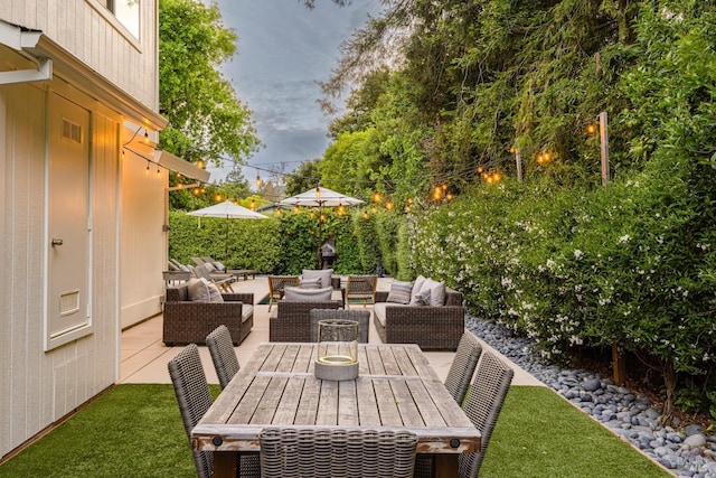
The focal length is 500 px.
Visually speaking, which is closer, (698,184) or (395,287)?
(698,184)

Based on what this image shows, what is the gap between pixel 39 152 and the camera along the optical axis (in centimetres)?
368

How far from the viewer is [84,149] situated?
4422 mm

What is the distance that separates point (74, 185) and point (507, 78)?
272 inches

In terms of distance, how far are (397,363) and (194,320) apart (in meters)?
4.51

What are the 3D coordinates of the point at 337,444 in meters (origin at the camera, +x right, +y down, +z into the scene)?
(-0.06, 0.59, 1.44)

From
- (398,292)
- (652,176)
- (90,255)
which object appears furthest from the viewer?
(398,292)

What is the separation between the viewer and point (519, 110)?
25.1 feet

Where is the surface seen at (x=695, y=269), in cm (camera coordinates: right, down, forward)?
(225, 20, 335)

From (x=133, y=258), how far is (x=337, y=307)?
4010mm

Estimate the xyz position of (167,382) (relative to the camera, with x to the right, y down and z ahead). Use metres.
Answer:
(-1.93, 1.45, 5.08)

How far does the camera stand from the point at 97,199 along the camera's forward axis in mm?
4691

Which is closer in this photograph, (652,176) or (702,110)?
(702,110)

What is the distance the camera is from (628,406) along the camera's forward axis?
4.43 m

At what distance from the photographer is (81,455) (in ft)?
11.0

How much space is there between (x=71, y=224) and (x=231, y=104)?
56.9ft

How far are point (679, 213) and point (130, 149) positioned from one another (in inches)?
305

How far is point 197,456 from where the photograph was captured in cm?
207

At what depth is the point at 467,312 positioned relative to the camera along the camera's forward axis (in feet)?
31.2

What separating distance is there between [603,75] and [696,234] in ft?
13.0

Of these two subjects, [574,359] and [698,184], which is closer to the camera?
[698,184]

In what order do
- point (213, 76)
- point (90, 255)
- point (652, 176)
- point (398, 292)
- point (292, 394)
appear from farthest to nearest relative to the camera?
point (213, 76), point (398, 292), point (90, 255), point (652, 176), point (292, 394)

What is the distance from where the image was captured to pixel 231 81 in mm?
22516
